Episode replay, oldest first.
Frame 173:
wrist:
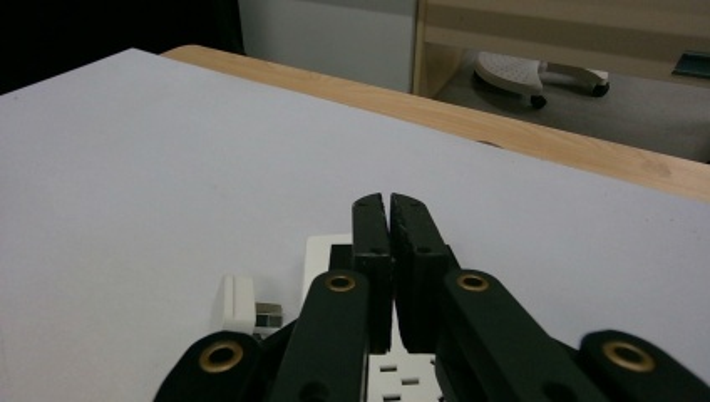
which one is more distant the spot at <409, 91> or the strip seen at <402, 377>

the spot at <409, 91>

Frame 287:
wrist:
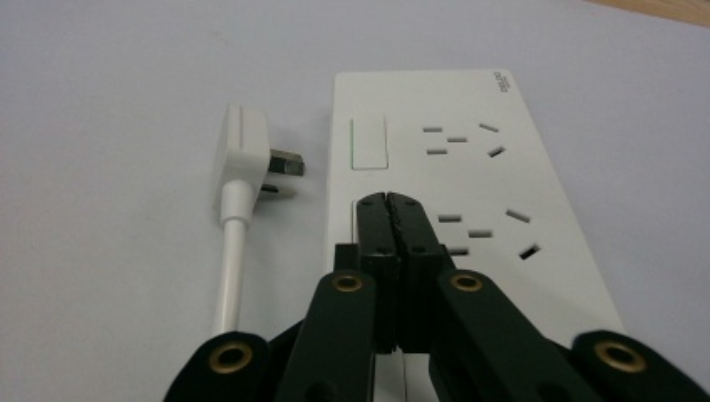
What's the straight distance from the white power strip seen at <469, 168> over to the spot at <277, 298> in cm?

roughly 8.6 centimeters

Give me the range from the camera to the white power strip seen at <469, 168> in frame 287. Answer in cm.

roughly 13.6 centimeters

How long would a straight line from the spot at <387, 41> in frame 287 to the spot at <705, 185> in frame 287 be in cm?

roughly 18.1 centimeters

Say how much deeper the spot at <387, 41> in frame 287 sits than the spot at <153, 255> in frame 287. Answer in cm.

roughly 9.0 centimeters

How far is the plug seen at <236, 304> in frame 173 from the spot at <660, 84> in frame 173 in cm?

roughly 229.7 centimeters

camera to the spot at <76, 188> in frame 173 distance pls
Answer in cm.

roughly 30.9 centimeters

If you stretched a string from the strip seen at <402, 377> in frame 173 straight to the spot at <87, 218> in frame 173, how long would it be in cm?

roughly 26.5 centimeters

